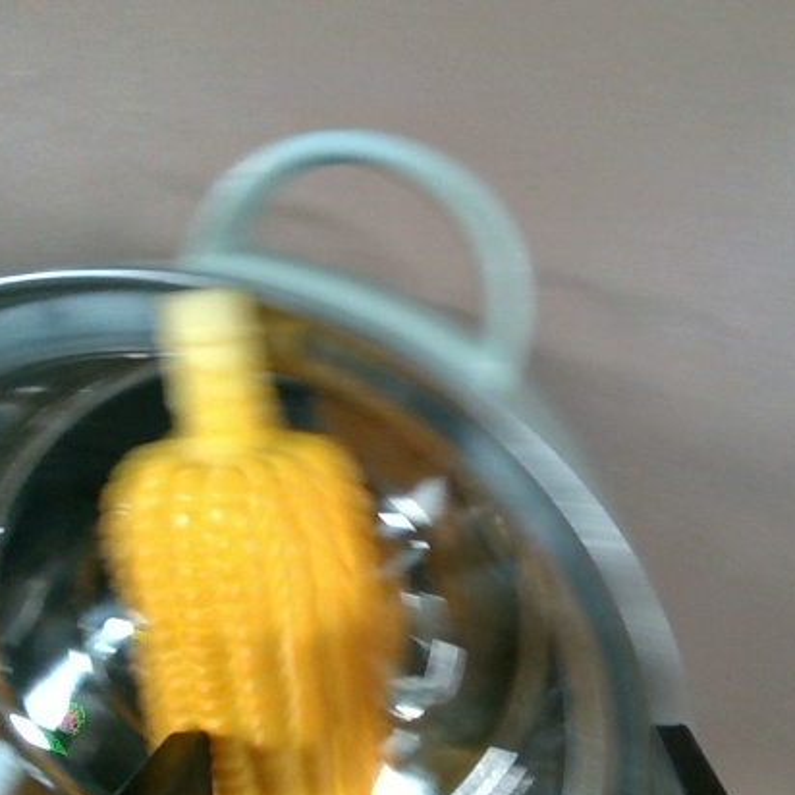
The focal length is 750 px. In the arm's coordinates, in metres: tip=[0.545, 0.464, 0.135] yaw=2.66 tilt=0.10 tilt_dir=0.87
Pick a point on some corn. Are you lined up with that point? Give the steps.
Corn: at (259, 579)
Going straight down, the gripper lands at: (451, 610)
Gap right in the image: about -0.033 m
Gap up in the image: about 0.040 m
Image right, in the arm's axes = (cos(yaw), sin(yaw)) = (cos(2.66), sin(2.66)) = (-0.886, 0.463)
Image up, in the arm's axes = (-sin(yaw), cos(yaw)) = (-0.463, -0.886)
Move = gap right * image right + gap up * image up = -0.033 * (-0.886, 0.463) + 0.040 * (-0.463, -0.886) = (0.011, -0.051) m
Goal = tip + move = (0.545, 0.464) + (0.011, -0.051) = (0.556, 0.413) m
Distance to move = sqrt(0.011^2 + (-0.051)^2) = 0.052 m
Lined up (within 0.02 m)? 0.052 >= 0.02, so no
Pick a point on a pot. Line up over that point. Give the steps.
Pot: at (603, 579)
Going straight down, the gripper lands at: (451, 610)
Gap right in the image: about 0.039 m
Gap up in the image: about 0.032 m
Image right, in the arm's axes = (cos(yaw), sin(yaw)) = (cos(2.66), sin(2.66)) = (-0.886, 0.463)
Image up, in the arm's axes = (-sin(yaw), cos(yaw)) = (-0.463, -0.886)
Move = gap right * image right + gap up * image up = 0.039 * (-0.886, 0.463) + 0.032 * (-0.463, -0.886) = (-0.049, -0.010) m
Goal = tip + move = (0.545, 0.464) + (-0.049, -0.010) = (0.496, 0.454) m
Distance to move = sqrt((-0.049)^2 + (-0.010)^2) = 0.050 m
Lined up before the move (within 0.02 m)? 0.050 >= 0.02, so no
